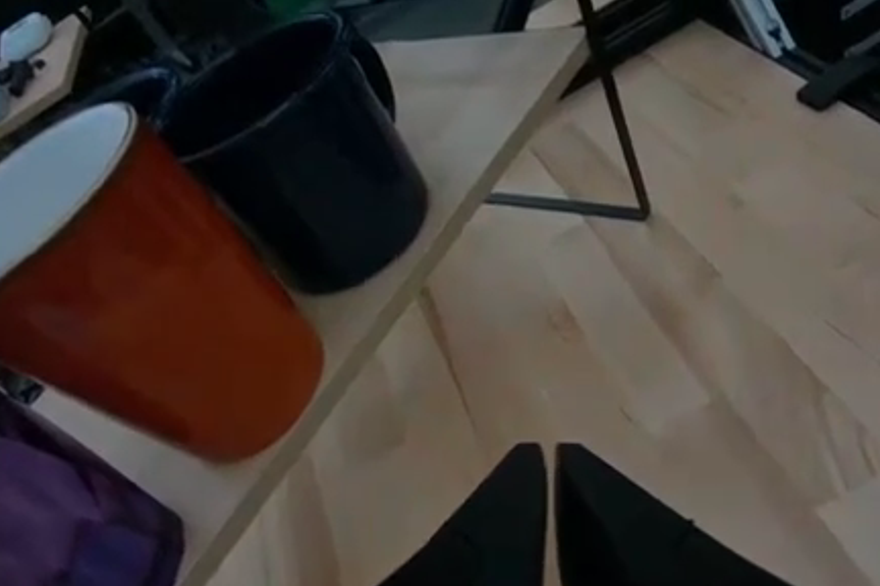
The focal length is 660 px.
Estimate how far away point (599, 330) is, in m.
0.429
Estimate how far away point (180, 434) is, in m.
0.253
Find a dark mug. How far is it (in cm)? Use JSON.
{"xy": [280, 129], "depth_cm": 25.1}
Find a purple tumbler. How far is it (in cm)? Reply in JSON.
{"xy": [3, 532], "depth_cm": 20.2}
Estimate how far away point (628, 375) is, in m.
0.400
